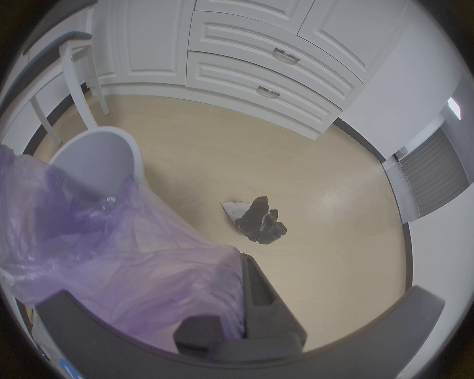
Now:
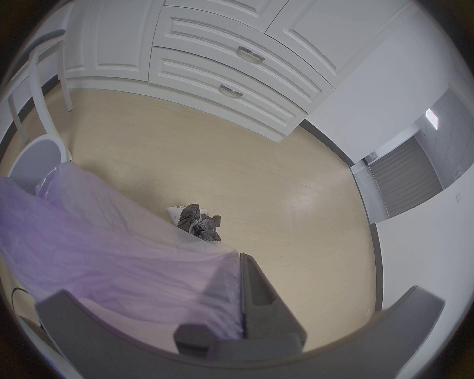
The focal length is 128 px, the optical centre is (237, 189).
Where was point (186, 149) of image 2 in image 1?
[232, 148]
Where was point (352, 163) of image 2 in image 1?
[384, 159]
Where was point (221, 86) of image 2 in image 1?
[259, 87]
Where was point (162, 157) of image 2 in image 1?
[211, 155]
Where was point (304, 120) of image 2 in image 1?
[338, 118]
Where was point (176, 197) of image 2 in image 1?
[229, 193]
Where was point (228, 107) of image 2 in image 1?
[266, 107]
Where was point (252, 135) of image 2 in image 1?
[289, 133]
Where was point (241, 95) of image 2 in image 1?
[279, 95]
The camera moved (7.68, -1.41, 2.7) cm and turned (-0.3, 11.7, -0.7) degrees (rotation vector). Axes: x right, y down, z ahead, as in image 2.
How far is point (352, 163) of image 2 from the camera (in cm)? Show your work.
Same point in image 1: (384, 159)
Lens distortion: too large to triangulate
Depth ≈ 156.4 cm
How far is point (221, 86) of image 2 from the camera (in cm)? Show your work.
Same point in image 1: (259, 87)
Lens distortion: too large to triangulate
Depth ≈ 46.9 cm
